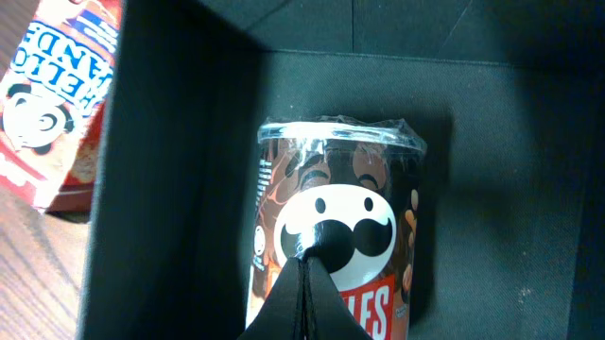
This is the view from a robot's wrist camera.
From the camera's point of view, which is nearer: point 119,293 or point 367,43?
point 119,293
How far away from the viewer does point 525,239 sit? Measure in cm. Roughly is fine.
approx. 15 centimeters
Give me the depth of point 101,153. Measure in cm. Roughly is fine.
approx. 11 centimeters
